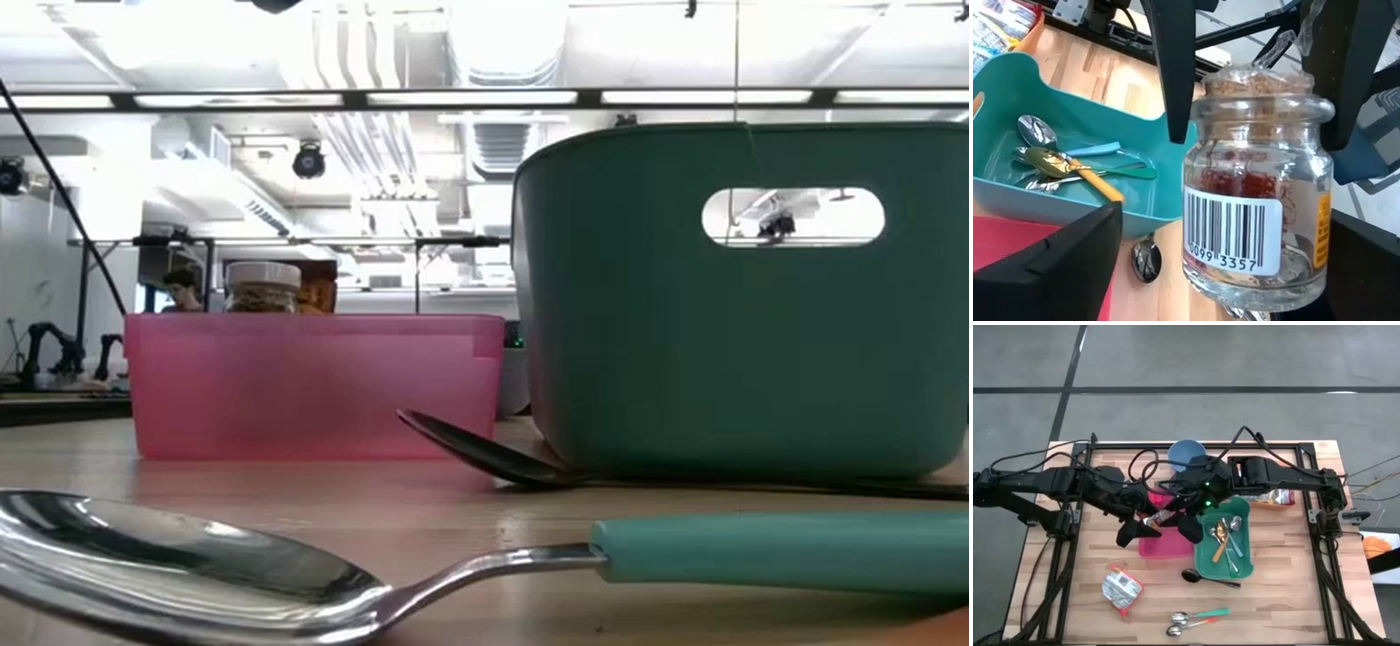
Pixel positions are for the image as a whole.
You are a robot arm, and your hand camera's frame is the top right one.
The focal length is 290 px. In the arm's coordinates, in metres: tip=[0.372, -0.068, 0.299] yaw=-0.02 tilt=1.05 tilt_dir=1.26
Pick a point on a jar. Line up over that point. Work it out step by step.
Jar: pixel (1261, 191)
Going straight down, the gripper lands at: (1213, 212)
Error right in the image ≈ -0.014 m (as if seen from straight overhead; perspective puts the point's pixel right of the landing spot)
Error up in the image ≈ -0.016 m (as if seen from straight overhead; perspective puts the point's pixel above the landing spot)
Image right, in the arm's axes = (cos(yaw), sin(yaw)) = (cos(-0.02), sin(-0.02)) = (1.000, -0.020)
Image up, in the arm's axes = (-sin(yaw), cos(yaw)) = (0.020, 1.000)
Move = error right × image right + error up × image up = -0.014 × (1.000, -0.020) + (-0.016) × (0.020, 1.000) = (-0.014, -0.016) m
Target = tip + move = (0.372, -0.068) + (-0.014, -0.016) = (0.358, -0.084) m
Distance to move = √((-0.014)² + (-0.016)²) = 0.021 m
Lined up to begin with (within 0.02 m)? 0.021 ≥ 0.02, so no
